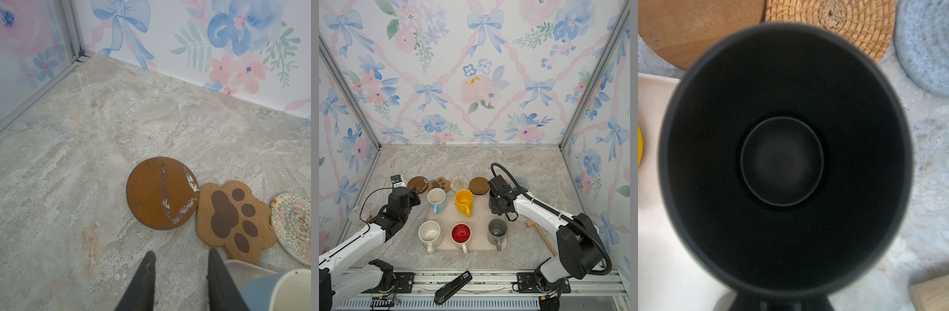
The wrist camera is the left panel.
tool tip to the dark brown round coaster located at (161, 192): 165 mm
